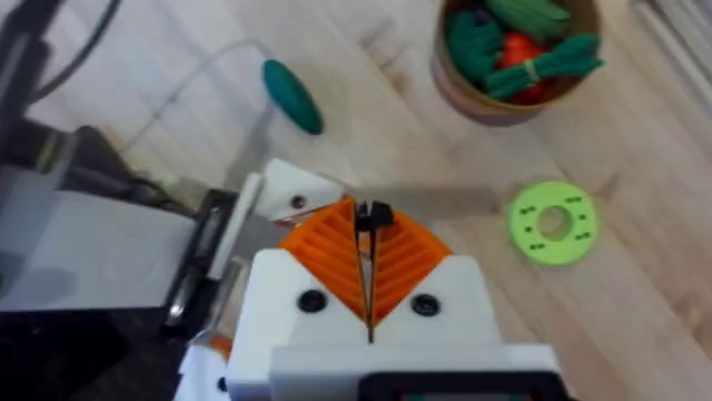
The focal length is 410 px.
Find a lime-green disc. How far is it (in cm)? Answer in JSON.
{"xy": [550, 250], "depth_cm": 42.3}
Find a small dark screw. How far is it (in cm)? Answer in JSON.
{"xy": [424, 302], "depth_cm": 14.2}
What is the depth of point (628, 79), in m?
0.44
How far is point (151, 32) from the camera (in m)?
0.45
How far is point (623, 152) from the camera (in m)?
0.44
